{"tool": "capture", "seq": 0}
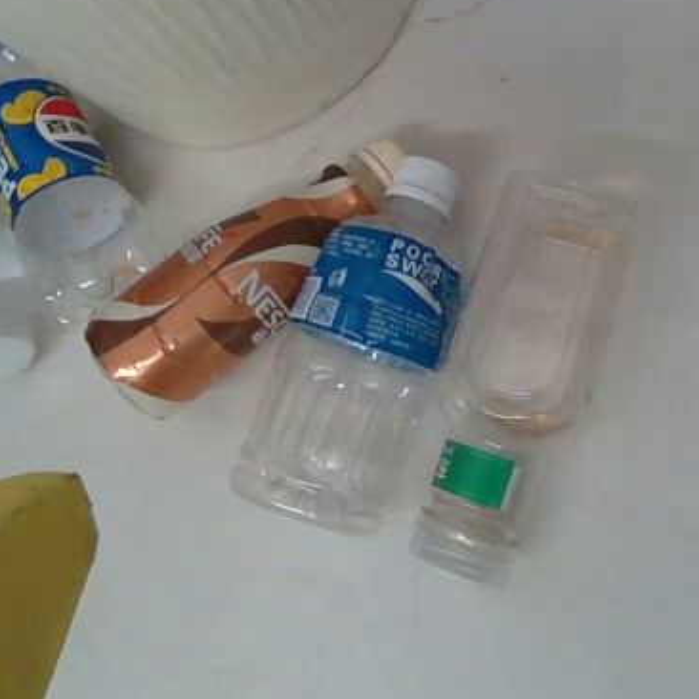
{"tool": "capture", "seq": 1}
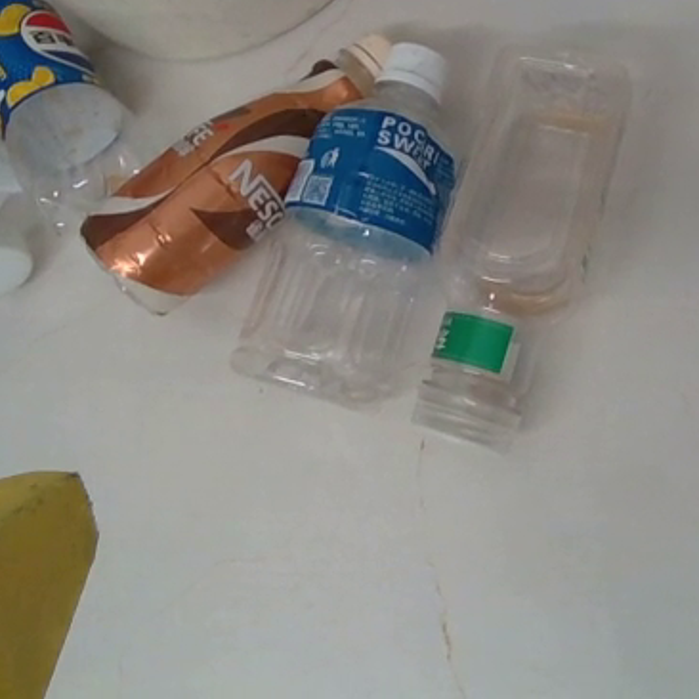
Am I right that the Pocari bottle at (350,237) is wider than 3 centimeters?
Yep.

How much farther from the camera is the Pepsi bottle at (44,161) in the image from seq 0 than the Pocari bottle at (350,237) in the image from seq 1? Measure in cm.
5.3 centimeters.

